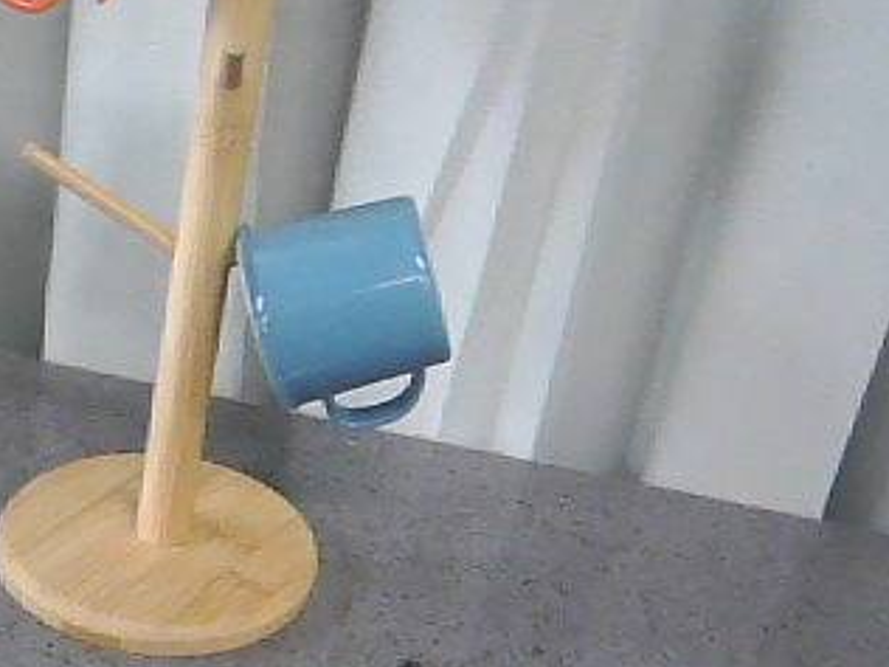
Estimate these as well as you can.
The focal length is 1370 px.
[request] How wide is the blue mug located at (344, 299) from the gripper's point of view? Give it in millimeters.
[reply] Width-wise, the blue mug located at (344, 299) comes in at 68 millimeters.
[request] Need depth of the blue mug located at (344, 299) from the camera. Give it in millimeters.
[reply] The distance between the lens and the blue mug located at (344, 299) is 493 millimeters.
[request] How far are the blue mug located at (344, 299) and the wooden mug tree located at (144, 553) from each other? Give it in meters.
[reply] The Euclidean distance from the blue mug located at (344, 299) to the wooden mug tree located at (144, 553) measures 0.141 meters.
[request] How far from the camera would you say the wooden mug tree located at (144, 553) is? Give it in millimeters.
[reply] Seen from the camera, the wooden mug tree located at (144, 553) lies at a depth of 555 millimeters.
